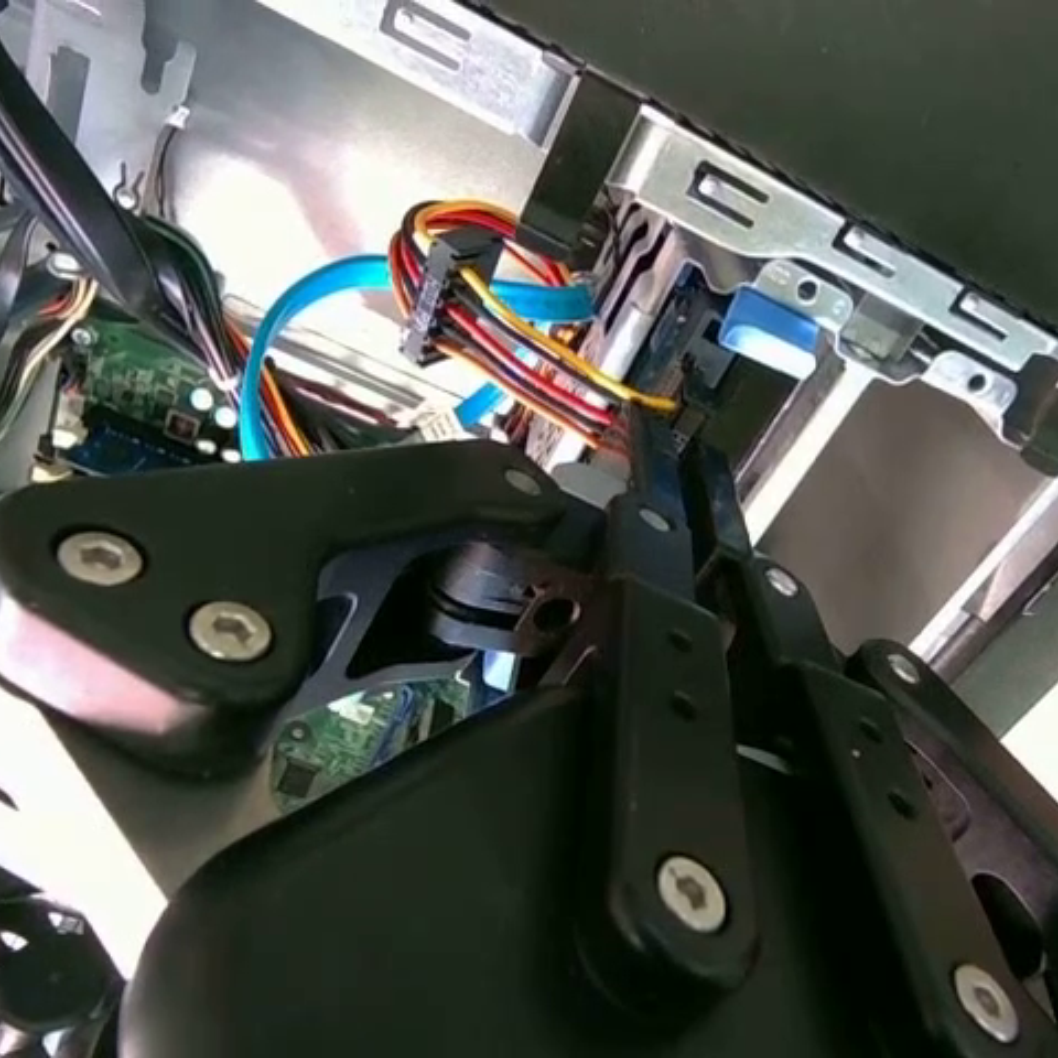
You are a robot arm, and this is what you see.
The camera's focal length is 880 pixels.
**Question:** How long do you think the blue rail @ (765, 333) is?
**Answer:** Estimated 0.7 inches.

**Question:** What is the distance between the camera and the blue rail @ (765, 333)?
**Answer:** About 5.7 inches.

